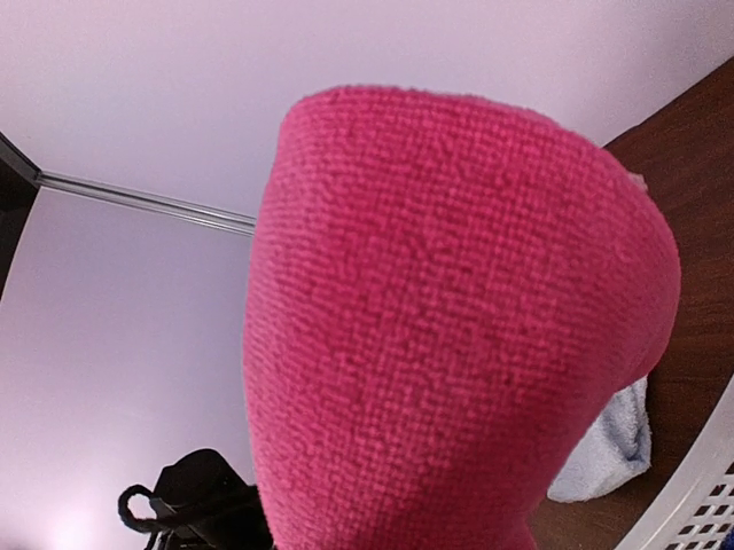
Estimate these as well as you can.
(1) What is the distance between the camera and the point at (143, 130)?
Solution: Roughly 482 millimetres.
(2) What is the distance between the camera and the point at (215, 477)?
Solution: Roughly 220 millimetres.
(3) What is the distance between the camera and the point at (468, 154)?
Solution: Roughly 51 millimetres.
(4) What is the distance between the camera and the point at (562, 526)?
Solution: Roughly 252 millimetres.
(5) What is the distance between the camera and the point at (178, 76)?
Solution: Roughly 360 millimetres.
